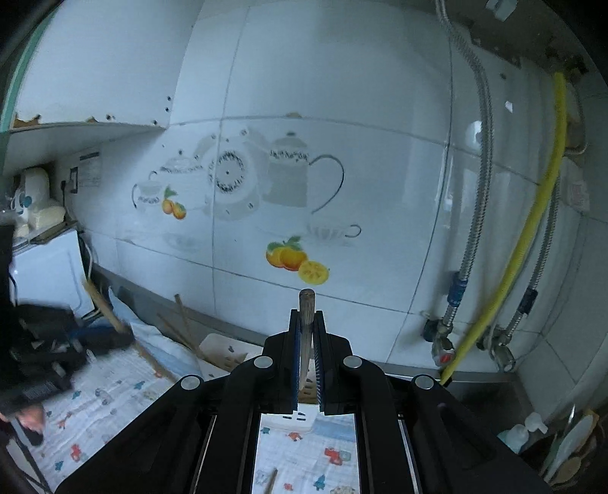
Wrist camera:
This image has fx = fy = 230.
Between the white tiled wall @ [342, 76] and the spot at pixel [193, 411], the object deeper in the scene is the white tiled wall @ [342, 76].
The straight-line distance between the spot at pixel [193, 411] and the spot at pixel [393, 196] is 30 centimetres.
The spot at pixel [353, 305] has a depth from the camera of 34 centimetres.
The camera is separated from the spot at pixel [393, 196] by 28 centimetres.
